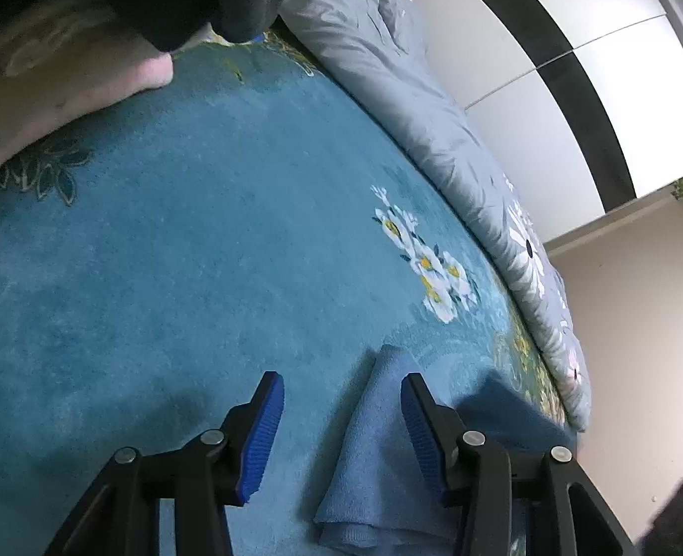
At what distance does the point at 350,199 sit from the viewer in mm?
317

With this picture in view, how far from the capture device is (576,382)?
27.37 inches

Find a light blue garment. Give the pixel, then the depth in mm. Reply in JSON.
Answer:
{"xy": [374, 451], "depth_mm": 184}

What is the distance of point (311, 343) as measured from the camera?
0.208 m

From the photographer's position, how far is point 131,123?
0.165 meters

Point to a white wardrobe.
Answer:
[633, 96]

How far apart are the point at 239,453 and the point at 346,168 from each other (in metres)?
0.322

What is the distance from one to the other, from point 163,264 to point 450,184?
487 millimetres

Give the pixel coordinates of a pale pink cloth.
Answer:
(84, 86)

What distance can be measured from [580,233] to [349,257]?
3726mm

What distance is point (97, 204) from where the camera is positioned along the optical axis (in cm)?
13.2

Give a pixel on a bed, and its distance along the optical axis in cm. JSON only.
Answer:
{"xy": [160, 271], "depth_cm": 15.0}

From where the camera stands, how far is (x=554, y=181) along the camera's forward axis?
1477 mm

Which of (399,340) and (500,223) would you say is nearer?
(399,340)

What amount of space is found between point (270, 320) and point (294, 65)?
0.383 meters

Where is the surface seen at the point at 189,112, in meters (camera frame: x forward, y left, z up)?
(0.208, 0.126, 0.142)

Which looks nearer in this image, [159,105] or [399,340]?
[159,105]

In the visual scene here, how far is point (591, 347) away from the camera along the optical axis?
195.3 centimetres

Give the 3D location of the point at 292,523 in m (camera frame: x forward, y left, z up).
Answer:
(0.137, 0.029, -0.144)

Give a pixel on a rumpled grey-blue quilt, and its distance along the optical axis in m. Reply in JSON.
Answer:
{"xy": [409, 96], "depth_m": 0.474}

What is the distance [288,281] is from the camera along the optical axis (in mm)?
216

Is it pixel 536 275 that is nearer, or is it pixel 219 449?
pixel 219 449
